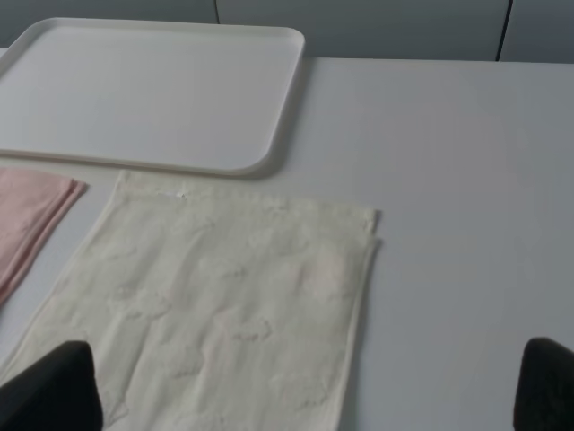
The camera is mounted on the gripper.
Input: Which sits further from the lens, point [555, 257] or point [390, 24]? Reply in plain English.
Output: Of the two, point [390, 24] and point [555, 257], the farther is point [390, 24].
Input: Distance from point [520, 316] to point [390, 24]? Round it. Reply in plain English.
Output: From point [390, 24] to point [520, 316] it is 16 inches.
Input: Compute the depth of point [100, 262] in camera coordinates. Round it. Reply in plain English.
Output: The scene depth at point [100, 262] is 18 inches.
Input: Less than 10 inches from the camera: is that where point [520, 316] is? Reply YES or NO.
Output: NO
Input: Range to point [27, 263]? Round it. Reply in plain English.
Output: Point [27, 263] lies at roughly 18 inches from the camera.
